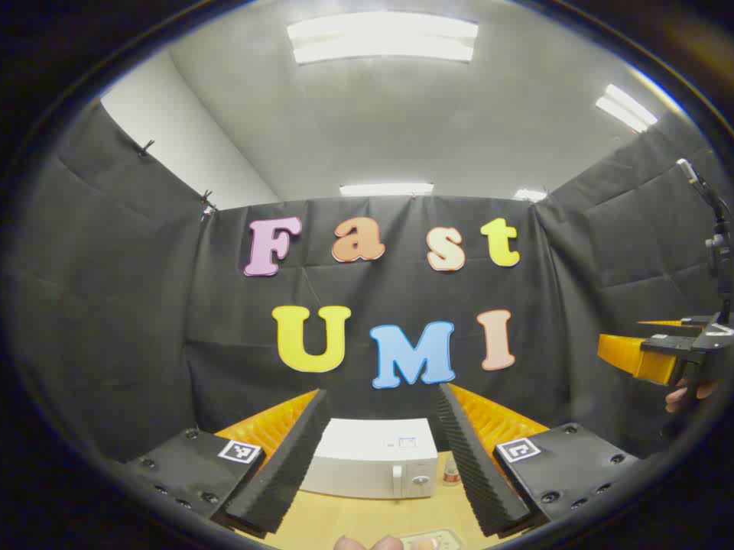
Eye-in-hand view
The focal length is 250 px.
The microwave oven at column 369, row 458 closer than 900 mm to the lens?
Yep.

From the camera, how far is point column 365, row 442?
579 mm.

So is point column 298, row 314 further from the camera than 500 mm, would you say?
Yep.

